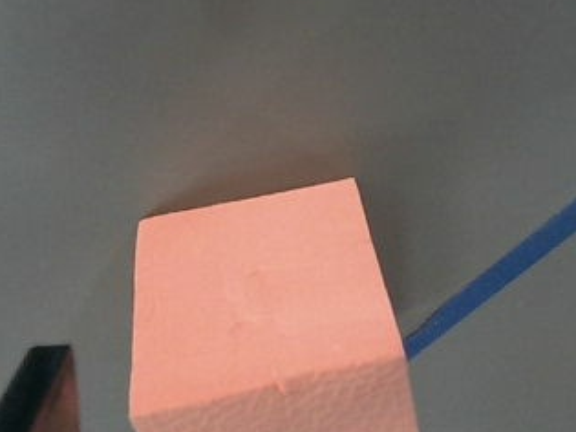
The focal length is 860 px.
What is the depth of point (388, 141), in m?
0.224
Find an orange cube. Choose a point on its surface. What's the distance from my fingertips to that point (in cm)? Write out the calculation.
Where the fingertips would meet: at (332, 350), depth ≈ 15.9 cm
Orange cube: at (269, 383), depth ≈ 18.2 cm
Ahead = object depth − fingertip depth = 18.2 − 15.9 = 2.3 cm
Right of the fingertips ≈ -1.2 cm
Down from the fingertips ≈ 1.3 cm
Straight-line distance = √(ahead² + right² + down²) = √(2.3² + (-1.2)² + 1.3²) = 2.9 cm
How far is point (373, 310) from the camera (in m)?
0.192
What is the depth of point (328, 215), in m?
0.221
